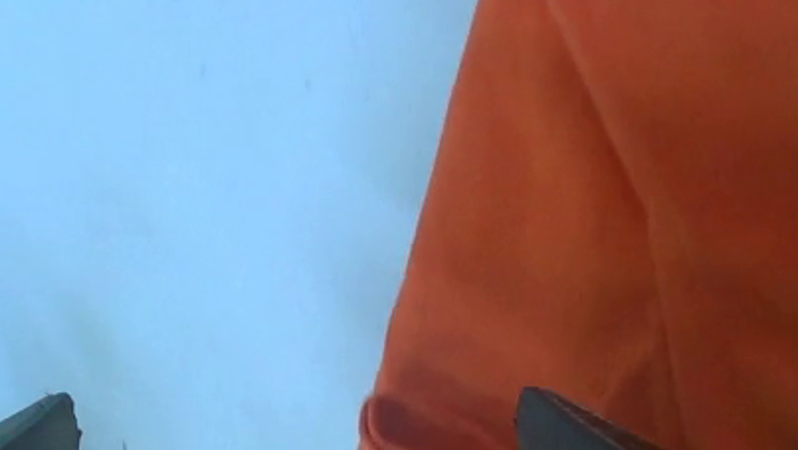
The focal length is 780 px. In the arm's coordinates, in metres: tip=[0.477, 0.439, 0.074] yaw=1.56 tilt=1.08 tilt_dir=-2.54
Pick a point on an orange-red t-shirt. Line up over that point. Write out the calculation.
Orange-red t-shirt: at (678, 223)
Going straight down, the gripper lands at: (466, 386)
Error right in the image ~ 0.051 m
Error up in the image ~ 0.036 m
Image right, in the arm's axes = (cos(yaw), sin(yaw)) = (cos(1.56), sin(1.56)) = (0.011, 1.000)
Image up, in the arm's axes = (-sin(yaw), cos(yaw)) = (-1.000, 0.011)
Move = error right * image right + error up * image up = 0.051 * (0.011, 1.000) + 0.036 * (-1.000, 0.011) = (-0.035, 0.051) m
Goal = tip + move = (0.477, 0.439) + (-0.035, 0.051) = (0.442, 0.490) m
Distance to move = sqrt((-0.035)**2 + 0.051**2) = 0.062 m
Already lined up (within 0.02 m)? 0.062 >= 0.02, so no
